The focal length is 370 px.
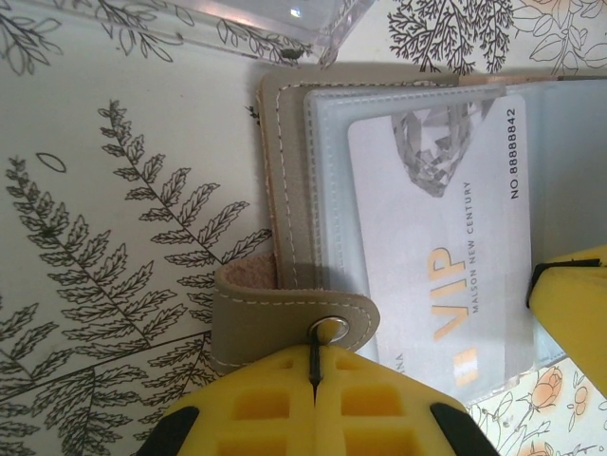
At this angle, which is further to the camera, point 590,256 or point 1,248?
point 590,256

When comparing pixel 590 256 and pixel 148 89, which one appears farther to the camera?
pixel 590 256

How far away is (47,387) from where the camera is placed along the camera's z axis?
0.073 metres

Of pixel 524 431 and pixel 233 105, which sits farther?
pixel 524 431

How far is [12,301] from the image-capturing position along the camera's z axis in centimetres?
6.9

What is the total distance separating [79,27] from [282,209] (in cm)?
5.3

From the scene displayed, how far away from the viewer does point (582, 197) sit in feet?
0.399

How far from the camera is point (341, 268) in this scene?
90 mm

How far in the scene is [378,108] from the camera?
0.088 metres

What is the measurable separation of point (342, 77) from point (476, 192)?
47mm

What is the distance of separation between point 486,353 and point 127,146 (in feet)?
0.374

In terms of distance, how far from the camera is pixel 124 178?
7.4 centimetres

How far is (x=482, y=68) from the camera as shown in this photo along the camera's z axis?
0.112 meters

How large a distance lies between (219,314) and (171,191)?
0.028 metres

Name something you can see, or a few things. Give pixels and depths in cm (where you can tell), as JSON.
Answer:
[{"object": "pale grey credit card", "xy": [427, 237], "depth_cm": 9.8}, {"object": "clear plastic box", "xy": [275, 19]}]

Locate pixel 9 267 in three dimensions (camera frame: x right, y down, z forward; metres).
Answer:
(-0.055, 0.007, 0.068)

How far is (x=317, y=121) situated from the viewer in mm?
83

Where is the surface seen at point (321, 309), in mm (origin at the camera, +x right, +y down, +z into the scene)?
(3, 18, 82)
